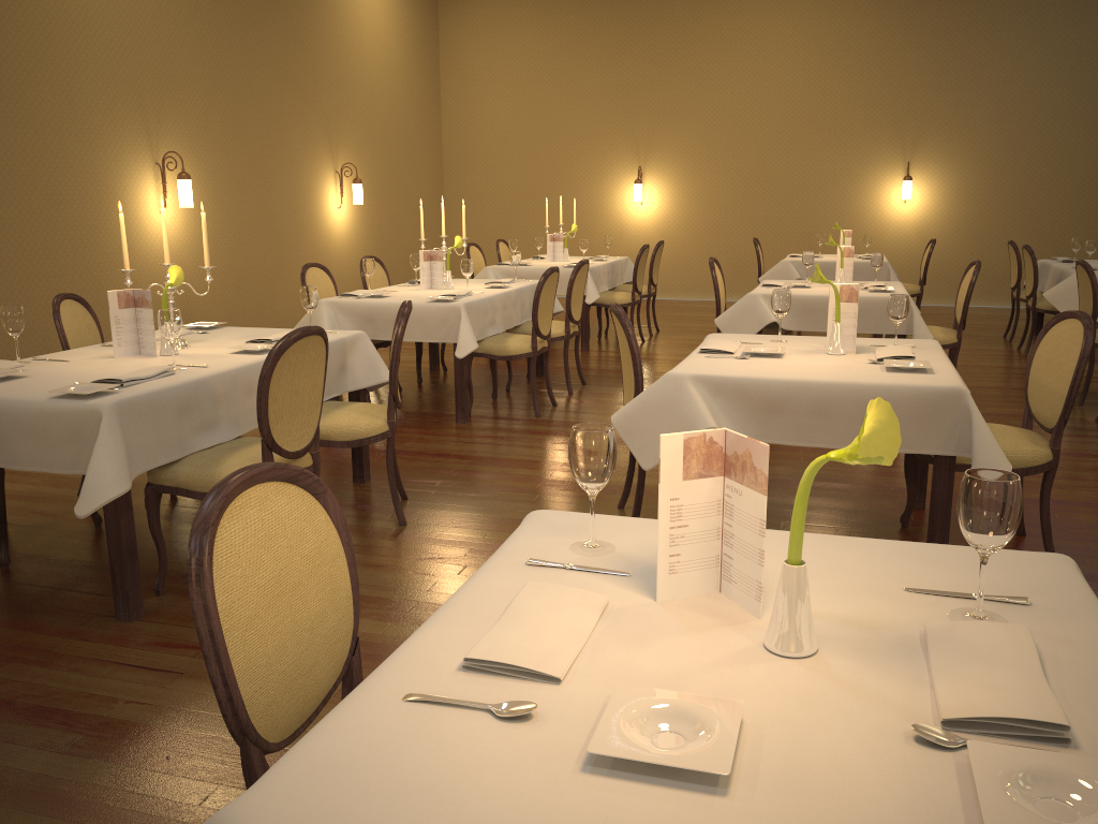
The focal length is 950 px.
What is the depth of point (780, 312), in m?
4.132
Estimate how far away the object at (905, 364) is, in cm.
350.4
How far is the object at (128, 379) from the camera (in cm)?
342.1
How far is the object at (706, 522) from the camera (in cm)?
148.3
